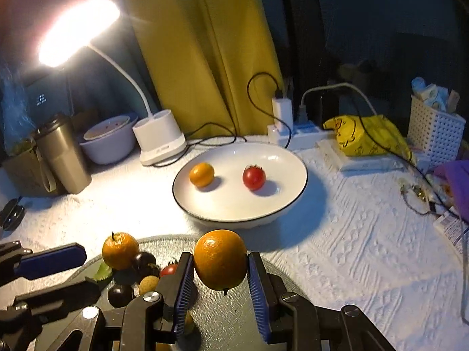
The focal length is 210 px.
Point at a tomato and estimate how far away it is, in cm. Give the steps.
Location: (253, 175)
Opposite edges: (254, 165), (254, 190)
Span in the image = 190 - 165 = 25 px
True span ≈ 3.2 cm
Distance = focal length · true span / span in the image = 210 · 3.2 / 25 = 26.9 cm
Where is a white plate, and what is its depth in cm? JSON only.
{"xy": [225, 204], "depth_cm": 26.5}
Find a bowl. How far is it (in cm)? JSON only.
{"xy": [108, 149], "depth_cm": 39.0}
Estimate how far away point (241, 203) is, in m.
0.26
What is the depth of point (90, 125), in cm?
44.8
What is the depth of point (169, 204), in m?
0.29
